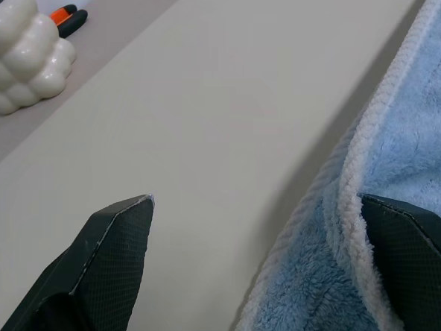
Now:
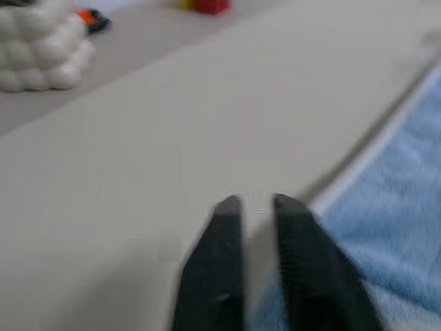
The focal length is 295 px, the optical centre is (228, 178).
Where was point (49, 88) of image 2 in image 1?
[39, 99]
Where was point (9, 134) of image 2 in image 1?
[7, 157]
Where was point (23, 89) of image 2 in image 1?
[17, 108]
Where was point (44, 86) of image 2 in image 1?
[33, 98]
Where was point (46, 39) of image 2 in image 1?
[14, 48]
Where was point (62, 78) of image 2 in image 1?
[46, 85]
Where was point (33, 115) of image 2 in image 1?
[26, 132]
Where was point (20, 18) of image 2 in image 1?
out of view
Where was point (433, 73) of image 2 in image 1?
out of view
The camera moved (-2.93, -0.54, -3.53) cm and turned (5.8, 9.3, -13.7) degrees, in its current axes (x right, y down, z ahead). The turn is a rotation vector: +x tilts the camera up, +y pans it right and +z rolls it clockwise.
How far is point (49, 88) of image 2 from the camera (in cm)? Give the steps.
Same point in image 1: (39, 99)
Lens distortion: small
Without the rotation = (39, 99) rotated by (-5.8, -9.3, 13.7) degrees = (-5, 71)
Parallax in x = -5 - 49 = -54 px
Pixels from centre = -5 - 228 = -233 px
Depth = (focal length × move right - pixels from centre × move ahead) / parallax = (295 × (-2.93) - (-233) × (-3.53)) / (-54) = (-864.35 - 822.49) / (-54) = -1686.84 / (-54) = 31.2 cm
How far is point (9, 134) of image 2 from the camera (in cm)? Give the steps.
Same point in image 1: (7, 157)
Lens distortion: small
Without the rotation = (7, 157) rotated by (-5.8, -9.3, 13.7) degrees = (-65, 121)
Parallax in x = -65 - 9 = -74 px
Pixels from centre = -65 - 228 = -293 px
Depth = (focal length × move right - pixels from centre × move ahead) / parallax = (295 × (-2.93) - (-293) × (-3.53)) / (-74) = (-864.35 - 1034.29) / (-74) = -1898.64 / (-74) = 25.7 cm
